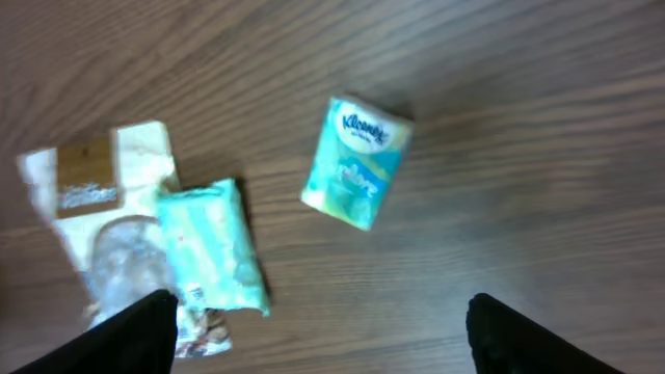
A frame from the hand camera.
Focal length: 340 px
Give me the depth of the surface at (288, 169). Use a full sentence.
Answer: The picture puts the surface at (288, 169) at a depth of 256 millimeters.
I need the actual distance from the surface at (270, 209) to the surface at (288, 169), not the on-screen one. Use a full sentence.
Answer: From the surface at (270, 209) to the surface at (288, 169) it is 39 millimeters.
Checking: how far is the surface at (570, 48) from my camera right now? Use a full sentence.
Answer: Seen from the camera, the surface at (570, 48) lies at a depth of 181 millimeters.
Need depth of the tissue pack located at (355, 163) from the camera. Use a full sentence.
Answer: The tissue pack located at (355, 163) appears at a camera distance of 208 millimeters.
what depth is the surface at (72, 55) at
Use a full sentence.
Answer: The surface at (72, 55) lies at roughly 279 millimeters from the camera.
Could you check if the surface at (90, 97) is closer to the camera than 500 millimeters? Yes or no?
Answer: yes
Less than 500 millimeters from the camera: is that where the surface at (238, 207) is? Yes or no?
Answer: yes
